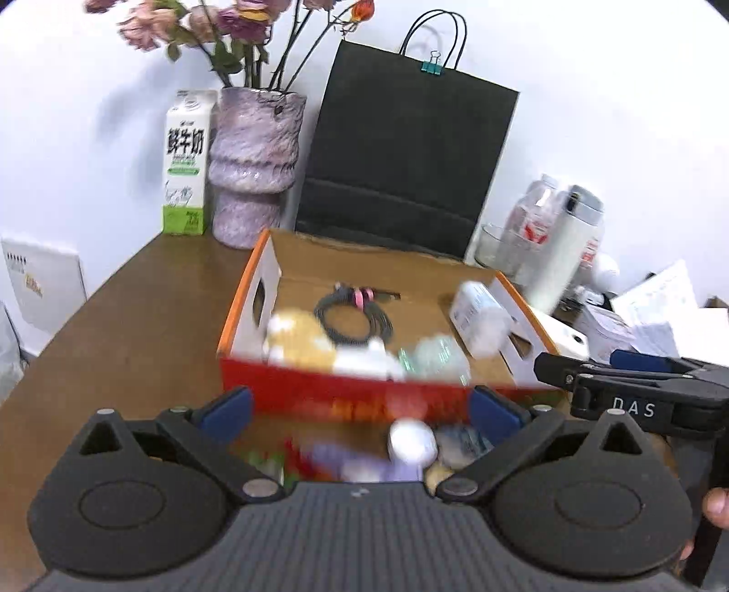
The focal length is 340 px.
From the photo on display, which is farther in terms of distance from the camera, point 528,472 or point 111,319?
point 111,319

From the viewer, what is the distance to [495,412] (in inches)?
4.43

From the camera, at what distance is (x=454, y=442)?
274 millimetres

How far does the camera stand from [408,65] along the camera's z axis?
0.362 meters

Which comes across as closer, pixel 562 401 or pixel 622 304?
pixel 562 401

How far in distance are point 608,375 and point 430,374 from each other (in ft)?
0.541

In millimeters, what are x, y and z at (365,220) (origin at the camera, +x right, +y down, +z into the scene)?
(3, -119, 473)

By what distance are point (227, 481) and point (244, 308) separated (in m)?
0.236

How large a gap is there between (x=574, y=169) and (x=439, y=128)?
12.18 inches

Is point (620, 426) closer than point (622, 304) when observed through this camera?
Yes

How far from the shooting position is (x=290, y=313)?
305 millimetres

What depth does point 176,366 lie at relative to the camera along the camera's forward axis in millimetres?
287

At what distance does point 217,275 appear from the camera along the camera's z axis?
42.3cm

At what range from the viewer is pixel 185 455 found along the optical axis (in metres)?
0.070

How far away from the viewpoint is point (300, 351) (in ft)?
0.865

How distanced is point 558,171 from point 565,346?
32.1cm

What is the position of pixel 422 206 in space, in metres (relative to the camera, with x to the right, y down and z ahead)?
(0.084, -0.138, 0.460)
